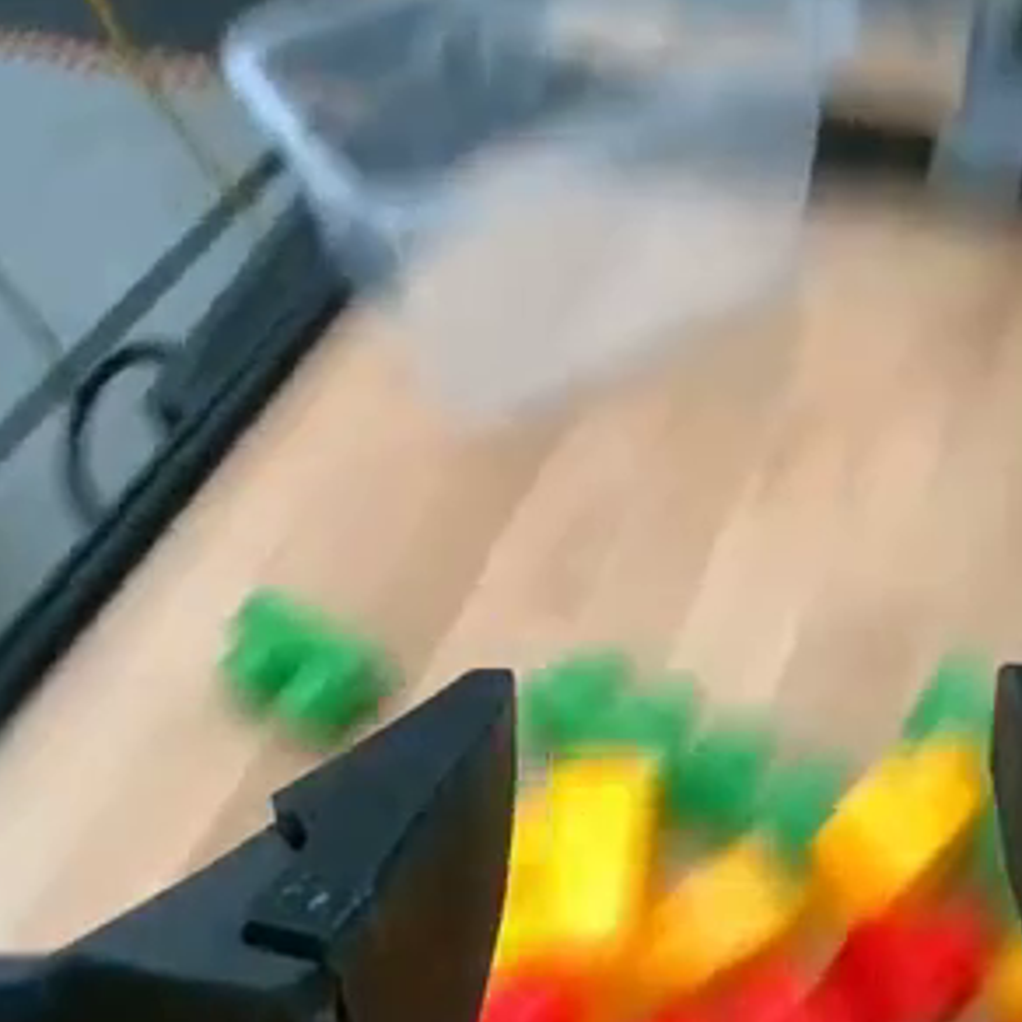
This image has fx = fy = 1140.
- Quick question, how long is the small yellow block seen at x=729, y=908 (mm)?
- about 60 millimeters
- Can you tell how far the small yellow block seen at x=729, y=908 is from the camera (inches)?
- about 14.4 inches
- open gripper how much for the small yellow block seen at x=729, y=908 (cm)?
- about 3.3 centimeters
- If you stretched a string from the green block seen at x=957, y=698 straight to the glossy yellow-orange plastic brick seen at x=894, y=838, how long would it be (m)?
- about 0.093 meters
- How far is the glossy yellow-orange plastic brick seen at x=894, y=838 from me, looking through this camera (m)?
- about 0.346 meters
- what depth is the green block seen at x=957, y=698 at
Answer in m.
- about 0.421 meters
